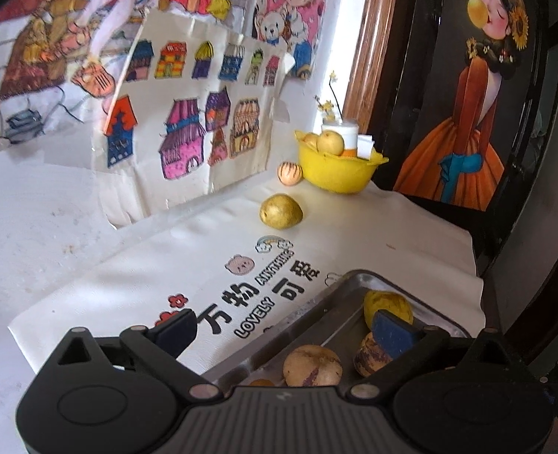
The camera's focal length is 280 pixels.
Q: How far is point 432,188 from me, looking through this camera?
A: 97.1 cm
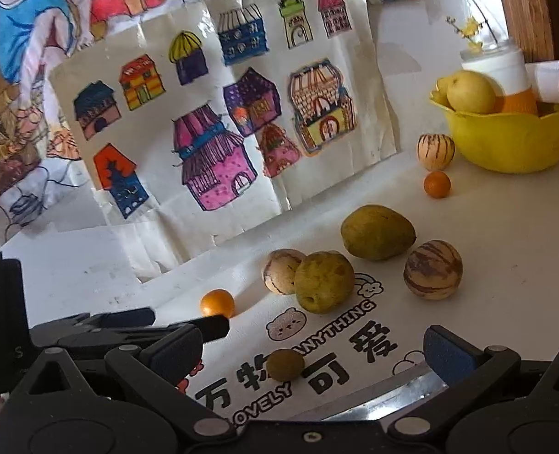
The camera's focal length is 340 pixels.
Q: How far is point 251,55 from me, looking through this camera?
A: 33.6 cm
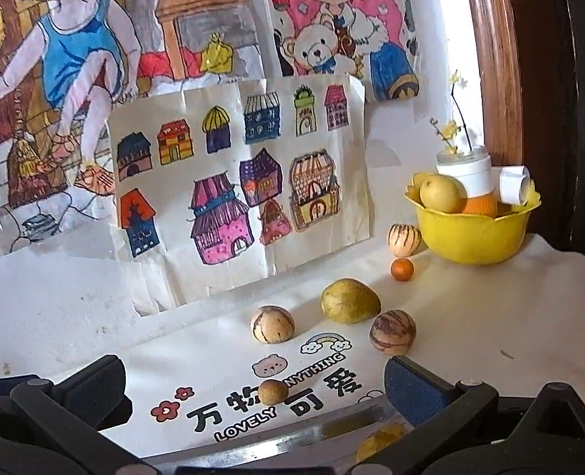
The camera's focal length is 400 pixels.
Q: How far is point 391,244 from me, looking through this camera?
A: 61.0 cm
